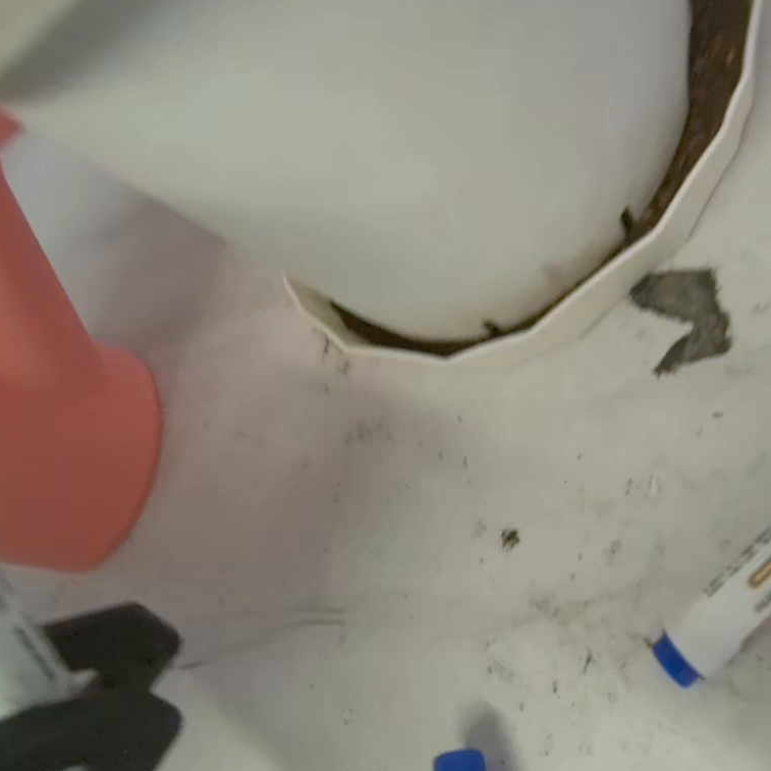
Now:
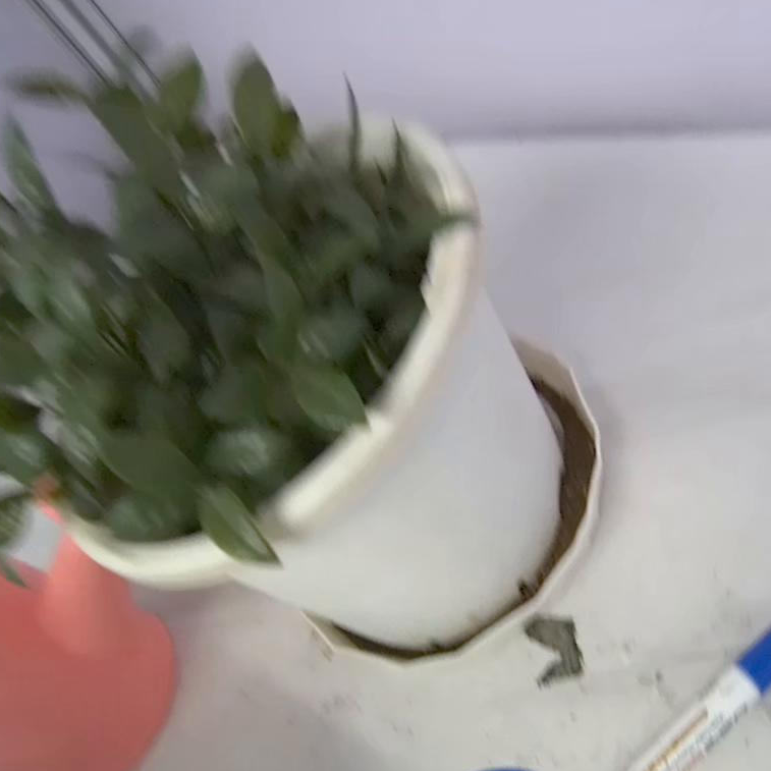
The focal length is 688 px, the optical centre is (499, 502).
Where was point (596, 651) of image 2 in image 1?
[753, 312]
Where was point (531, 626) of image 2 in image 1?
[641, 287]
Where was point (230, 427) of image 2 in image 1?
out of view
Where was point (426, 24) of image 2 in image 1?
out of view
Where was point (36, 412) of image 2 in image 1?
out of view
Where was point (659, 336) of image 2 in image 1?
out of view
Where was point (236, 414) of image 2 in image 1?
out of view
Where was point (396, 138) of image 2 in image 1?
out of view
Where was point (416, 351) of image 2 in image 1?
out of view
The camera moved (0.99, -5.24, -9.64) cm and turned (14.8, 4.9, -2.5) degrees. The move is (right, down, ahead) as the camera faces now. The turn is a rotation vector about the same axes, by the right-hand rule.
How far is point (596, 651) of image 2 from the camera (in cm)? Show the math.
Same point in image 1: (753, 312)
Lens distortion: small, but non-square pixels can throw off triangulation
Depth by eye ≈ 27.7 cm
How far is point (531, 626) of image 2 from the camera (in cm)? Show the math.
Same point in image 1: (641, 287)
Lens distortion: small, but non-square pixels can throw off triangulation
Depth by eye ≈ 29.4 cm
